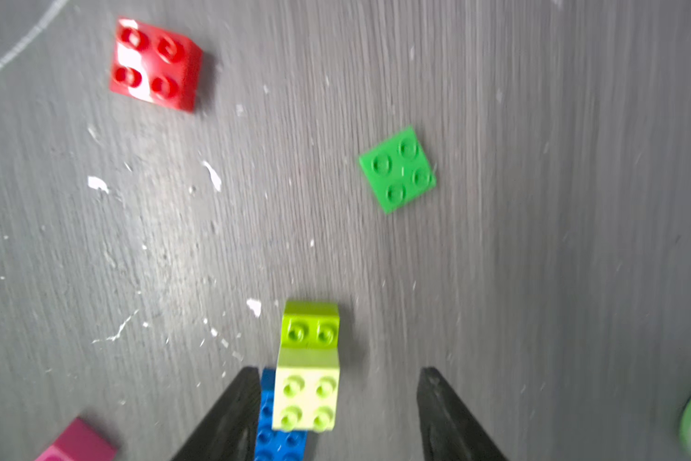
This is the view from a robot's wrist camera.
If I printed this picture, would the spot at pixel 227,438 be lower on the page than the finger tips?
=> Yes
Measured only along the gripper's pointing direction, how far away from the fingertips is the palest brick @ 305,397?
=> 3.5 centimeters
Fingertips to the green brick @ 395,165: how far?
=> 9.9 centimeters
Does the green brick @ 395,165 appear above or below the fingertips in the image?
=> Above
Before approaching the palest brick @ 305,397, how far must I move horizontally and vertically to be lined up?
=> Left 2.3 centimeters, then down 6.1 centimeters
